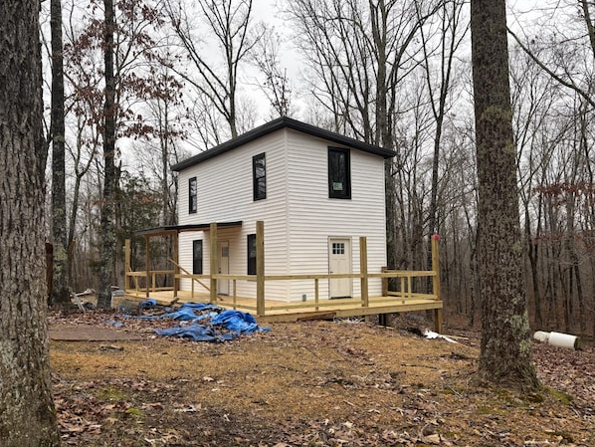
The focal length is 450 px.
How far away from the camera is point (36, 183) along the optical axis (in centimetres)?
283

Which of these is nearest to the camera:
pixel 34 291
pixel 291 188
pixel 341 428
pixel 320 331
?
pixel 34 291

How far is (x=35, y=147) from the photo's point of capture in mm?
2844

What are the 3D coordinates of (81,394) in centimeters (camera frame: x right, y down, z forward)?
(-216, 171, 452)

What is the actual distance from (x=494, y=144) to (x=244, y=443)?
4362 mm

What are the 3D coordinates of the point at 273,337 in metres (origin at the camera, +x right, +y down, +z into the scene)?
(-0.47, 2.21, 8.69)

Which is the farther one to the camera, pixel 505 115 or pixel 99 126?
pixel 99 126

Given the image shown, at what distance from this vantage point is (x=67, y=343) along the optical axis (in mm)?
7133

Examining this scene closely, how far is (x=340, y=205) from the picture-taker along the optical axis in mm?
14657

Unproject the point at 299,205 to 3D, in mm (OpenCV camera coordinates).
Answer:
(78, -543, 13685)

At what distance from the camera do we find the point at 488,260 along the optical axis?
18.0 ft

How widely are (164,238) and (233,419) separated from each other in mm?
31391

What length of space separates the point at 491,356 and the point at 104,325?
7.71m

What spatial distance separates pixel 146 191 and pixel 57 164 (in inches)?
709

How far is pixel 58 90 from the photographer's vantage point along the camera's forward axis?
11750 millimetres

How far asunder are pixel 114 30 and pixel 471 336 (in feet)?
48.4

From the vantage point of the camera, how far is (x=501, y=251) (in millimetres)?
5393

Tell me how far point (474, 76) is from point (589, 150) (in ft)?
78.7

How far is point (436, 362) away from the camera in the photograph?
7.35 meters

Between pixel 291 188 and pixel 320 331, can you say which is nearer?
pixel 320 331

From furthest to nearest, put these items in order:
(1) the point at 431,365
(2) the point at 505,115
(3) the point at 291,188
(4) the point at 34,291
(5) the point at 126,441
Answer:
(3) the point at 291,188 → (1) the point at 431,365 → (2) the point at 505,115 → (5) the point at 126,441 → (4) the point at 34,291

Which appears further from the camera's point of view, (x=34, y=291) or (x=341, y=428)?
(x=341, y=428)

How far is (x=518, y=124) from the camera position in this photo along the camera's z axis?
2509cm
